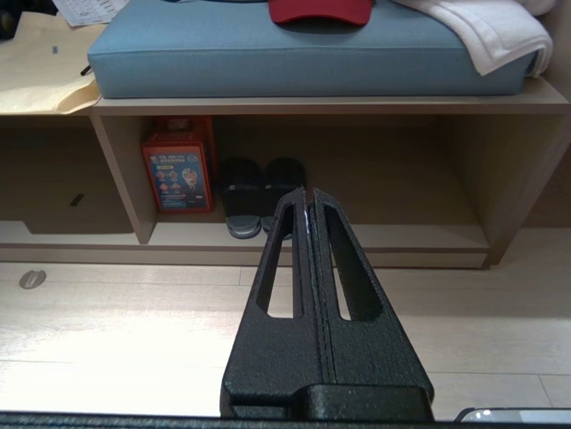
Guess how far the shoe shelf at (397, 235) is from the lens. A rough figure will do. ~91 cm
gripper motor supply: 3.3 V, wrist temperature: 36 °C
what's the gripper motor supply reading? The gripper motor supply reads 3.3 V.
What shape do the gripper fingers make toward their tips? A tapering wedge, narrow at the tips
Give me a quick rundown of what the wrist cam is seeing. The gripper is pointing at a low wooden bench with open cubbies underneath and a padded seat on top. A cap and some white fabric are on the seat, and a pair of dark slippers sits in a cubby next to an orange-red box. The floor in front is light coloured, with a small round disc on it at the left.
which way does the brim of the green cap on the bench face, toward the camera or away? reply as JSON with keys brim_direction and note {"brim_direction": "toward the camera", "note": "the cap is red, not green"}
